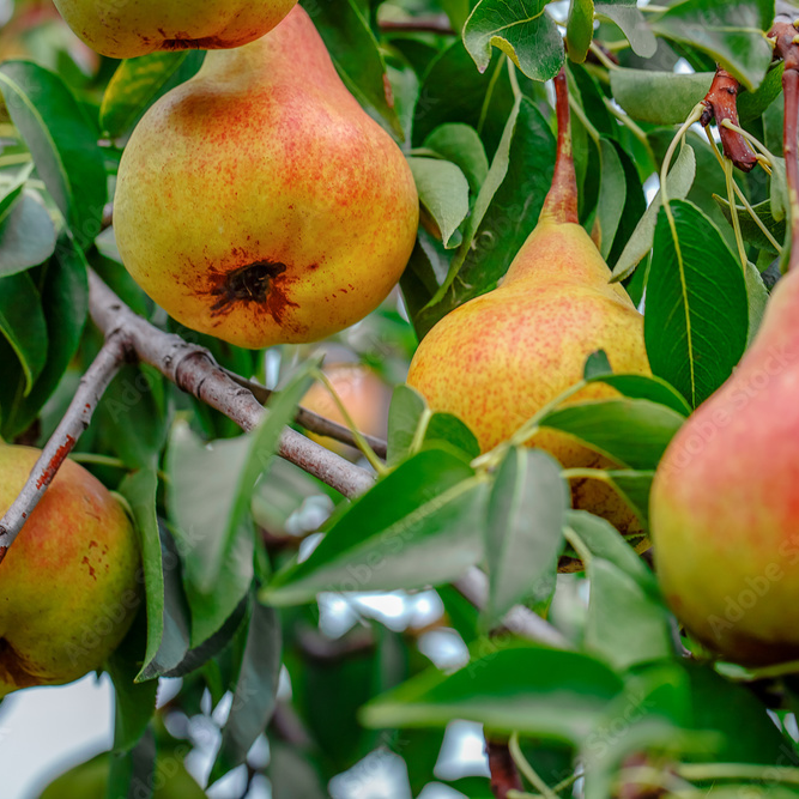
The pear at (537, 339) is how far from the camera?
Roughly 0.368 m from the viewpoint.
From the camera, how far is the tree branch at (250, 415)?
0.406 m.
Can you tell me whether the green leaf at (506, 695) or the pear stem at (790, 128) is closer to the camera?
The green leaf is closest.
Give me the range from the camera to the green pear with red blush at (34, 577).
Looks like 0.419 m.
